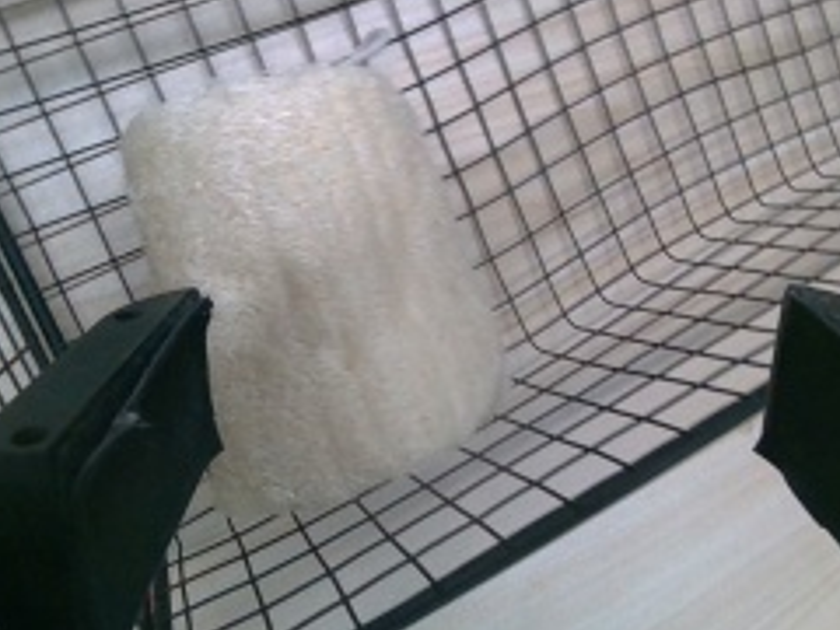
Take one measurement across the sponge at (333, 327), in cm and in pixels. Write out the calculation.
Real span ~ 7.4 cm
Opposite edges: (258, 77), (379, 479)
Span in the image = sqrt((379 - 258)**2 + (479 - 77)**2) = 420 px
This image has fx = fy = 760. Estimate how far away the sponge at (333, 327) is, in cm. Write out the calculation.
Depth = focal length * real span / span in the image = 760 * 7.4 / 420 = 13.4 cm
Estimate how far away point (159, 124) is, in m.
0.134
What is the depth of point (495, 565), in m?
0.120
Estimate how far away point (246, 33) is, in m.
0.186
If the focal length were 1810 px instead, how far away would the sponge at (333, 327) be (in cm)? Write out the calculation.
Depth = focal length * real span / span in the image = 1810 * 7.4 / 420 = 31.9 cm
